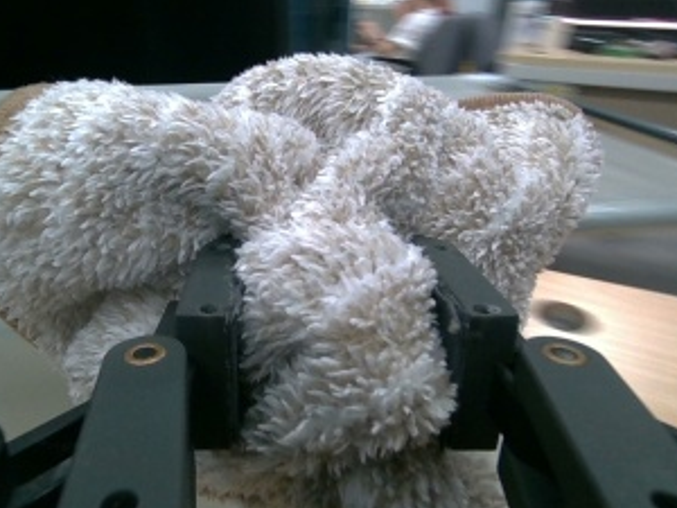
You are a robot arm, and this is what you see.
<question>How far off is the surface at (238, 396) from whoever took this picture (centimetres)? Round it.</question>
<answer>Roughly 8 centimetres.</answer>
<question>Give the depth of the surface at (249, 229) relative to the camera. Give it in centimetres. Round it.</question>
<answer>Roughly 9 centimetres.</answer>
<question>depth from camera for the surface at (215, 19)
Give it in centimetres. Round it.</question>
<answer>Roughly 133 centimetres.</answer>
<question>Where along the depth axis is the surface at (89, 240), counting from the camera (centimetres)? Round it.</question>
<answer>Roughly 9 centimetres.</answer>
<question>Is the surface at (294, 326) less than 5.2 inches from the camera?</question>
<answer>Yep.</answer>
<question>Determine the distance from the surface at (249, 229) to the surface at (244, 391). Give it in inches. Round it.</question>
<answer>Roughly 1 inch.</answer>
